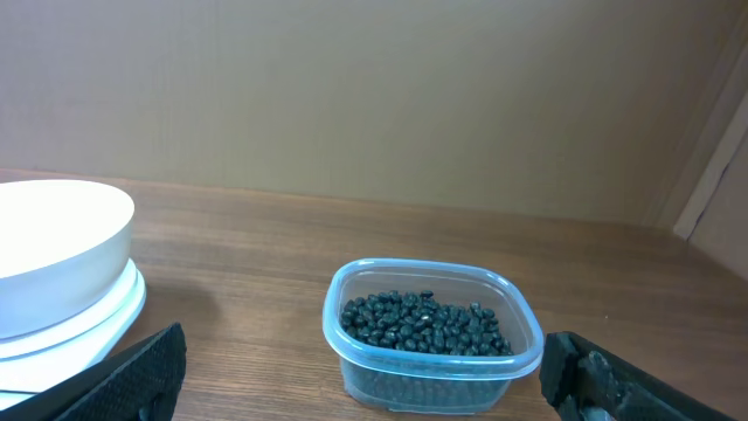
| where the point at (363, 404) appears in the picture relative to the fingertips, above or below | below |
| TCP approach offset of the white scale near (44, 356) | 5.1 in |
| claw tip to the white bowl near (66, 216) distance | 15.4 in |
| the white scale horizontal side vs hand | left |
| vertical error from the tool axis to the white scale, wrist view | down 5.4 in |
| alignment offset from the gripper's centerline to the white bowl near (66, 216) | left 11.4 in, then down 3.3 in |
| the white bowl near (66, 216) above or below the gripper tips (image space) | above |
